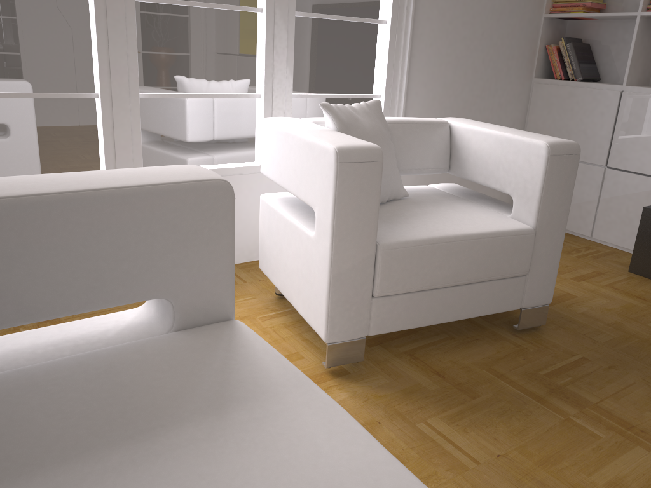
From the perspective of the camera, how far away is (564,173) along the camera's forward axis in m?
2.24

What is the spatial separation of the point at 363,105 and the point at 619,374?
1486mm

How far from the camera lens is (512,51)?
150 inches

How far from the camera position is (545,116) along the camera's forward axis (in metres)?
3.96

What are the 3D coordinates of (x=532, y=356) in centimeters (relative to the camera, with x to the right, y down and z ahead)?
(83, 50, 227)

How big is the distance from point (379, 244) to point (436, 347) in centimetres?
59

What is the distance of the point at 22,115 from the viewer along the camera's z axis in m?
2.33

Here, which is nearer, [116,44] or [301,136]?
[301,136]

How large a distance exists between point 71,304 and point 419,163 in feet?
6.13

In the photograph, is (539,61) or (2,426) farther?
(539,61)

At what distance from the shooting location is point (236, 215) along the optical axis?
2974 millimetres

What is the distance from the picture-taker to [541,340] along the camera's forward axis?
2407 mm

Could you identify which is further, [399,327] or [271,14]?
[271,14]

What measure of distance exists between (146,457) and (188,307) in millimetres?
454

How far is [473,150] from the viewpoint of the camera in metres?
2.58

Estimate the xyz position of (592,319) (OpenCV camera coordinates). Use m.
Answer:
(1.24, 0.41, 2.63)

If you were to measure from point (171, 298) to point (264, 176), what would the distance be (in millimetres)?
1808

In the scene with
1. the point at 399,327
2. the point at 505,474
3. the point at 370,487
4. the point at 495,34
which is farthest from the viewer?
the point at 495,34

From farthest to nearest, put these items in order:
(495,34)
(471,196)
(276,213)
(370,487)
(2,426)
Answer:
1. (495,34)
2. (471,196)
3. (276,213)
4. (2,426)
5. (370,487)

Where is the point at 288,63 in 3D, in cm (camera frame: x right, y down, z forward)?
(-19, -87, 290)

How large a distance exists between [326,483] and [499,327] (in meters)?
1.84

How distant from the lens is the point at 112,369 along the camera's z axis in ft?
3.57

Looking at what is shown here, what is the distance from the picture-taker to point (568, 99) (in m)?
3.80
